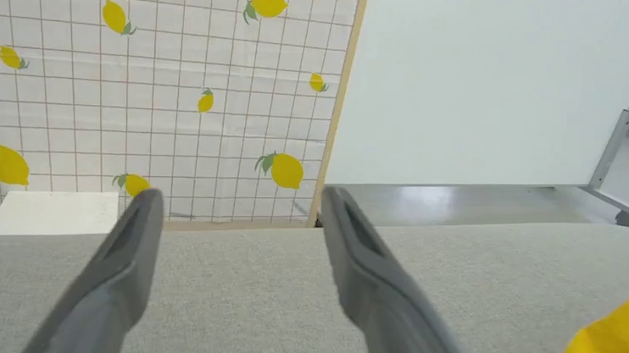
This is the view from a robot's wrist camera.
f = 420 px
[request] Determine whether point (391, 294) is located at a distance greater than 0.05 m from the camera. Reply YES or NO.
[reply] YES
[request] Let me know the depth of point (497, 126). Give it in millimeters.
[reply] 1433 mm
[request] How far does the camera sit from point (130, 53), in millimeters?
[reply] 731 mm
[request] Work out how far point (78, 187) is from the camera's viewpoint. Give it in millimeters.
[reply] 802 mm
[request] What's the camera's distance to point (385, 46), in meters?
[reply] 1.144 m
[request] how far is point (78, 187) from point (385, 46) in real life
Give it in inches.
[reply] 33.0 in
